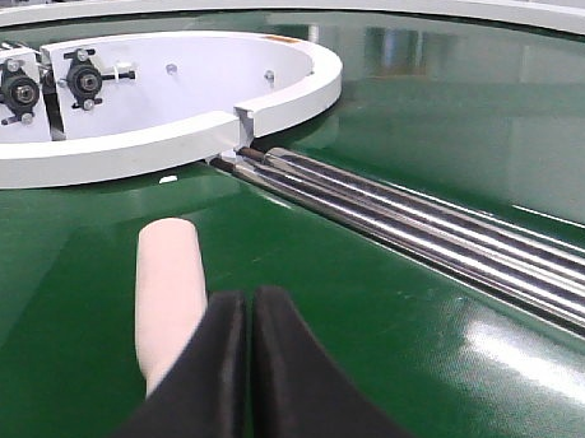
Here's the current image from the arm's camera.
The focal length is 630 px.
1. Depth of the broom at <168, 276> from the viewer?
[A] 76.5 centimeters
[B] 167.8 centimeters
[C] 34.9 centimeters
C
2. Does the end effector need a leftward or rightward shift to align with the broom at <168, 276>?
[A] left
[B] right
A
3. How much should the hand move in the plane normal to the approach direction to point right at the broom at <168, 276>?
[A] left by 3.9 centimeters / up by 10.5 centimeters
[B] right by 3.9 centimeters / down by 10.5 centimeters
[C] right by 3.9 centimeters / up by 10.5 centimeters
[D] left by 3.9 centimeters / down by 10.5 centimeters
D
